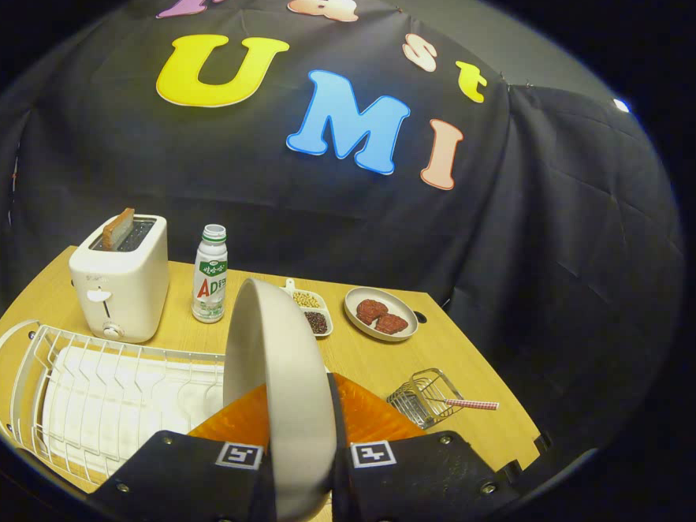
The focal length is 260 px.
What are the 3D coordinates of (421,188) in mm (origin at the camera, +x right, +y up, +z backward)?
(268, 299, -870)

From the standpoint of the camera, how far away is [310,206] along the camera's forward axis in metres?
0.734

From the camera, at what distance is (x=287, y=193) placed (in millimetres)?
686

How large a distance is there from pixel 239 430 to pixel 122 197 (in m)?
0.720

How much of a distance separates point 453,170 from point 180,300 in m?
1.010

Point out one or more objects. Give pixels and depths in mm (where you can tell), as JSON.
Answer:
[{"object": "white wire dish rack", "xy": [115, 385]}, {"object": "small wire basket", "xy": [422, 397]}, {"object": "round cream ceramic plate", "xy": [281, 377]}, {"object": "light wooden table", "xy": [470, 361], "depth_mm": 520}, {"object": "red-checked-handled spoon", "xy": [470, 404]}]

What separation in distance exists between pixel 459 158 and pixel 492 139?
26.7 cm

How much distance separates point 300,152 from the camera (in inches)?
25.45

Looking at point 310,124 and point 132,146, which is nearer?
point 132,146

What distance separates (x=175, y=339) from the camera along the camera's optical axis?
334mm

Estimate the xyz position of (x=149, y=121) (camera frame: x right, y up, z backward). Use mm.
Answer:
(-474, 427, -408)

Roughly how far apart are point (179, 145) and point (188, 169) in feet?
0.276

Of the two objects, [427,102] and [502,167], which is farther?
[502,167]

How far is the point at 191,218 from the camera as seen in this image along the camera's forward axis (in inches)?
23.35

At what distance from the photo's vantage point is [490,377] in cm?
47.2

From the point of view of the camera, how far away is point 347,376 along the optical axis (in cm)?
39.4

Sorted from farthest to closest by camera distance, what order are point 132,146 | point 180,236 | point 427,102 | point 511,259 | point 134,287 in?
point 511,259, point 427,102, point 180,236, point 132,146, point 134,287

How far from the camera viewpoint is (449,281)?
1.128m
